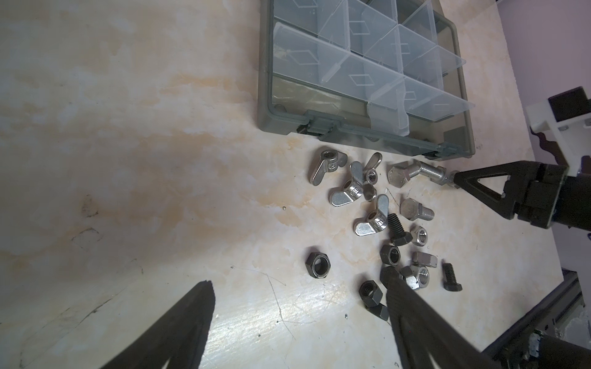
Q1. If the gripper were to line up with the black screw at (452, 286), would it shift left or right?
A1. right

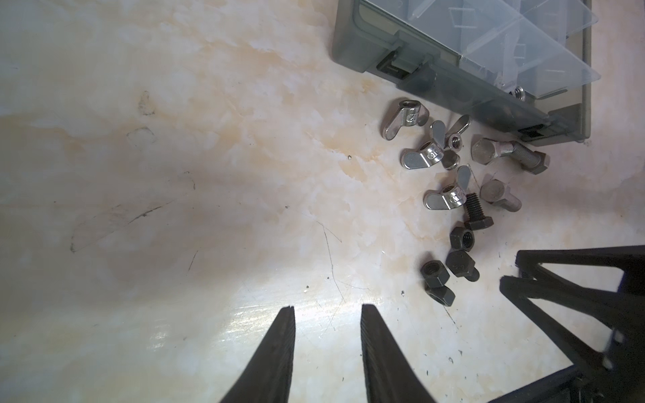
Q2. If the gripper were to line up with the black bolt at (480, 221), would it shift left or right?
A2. right

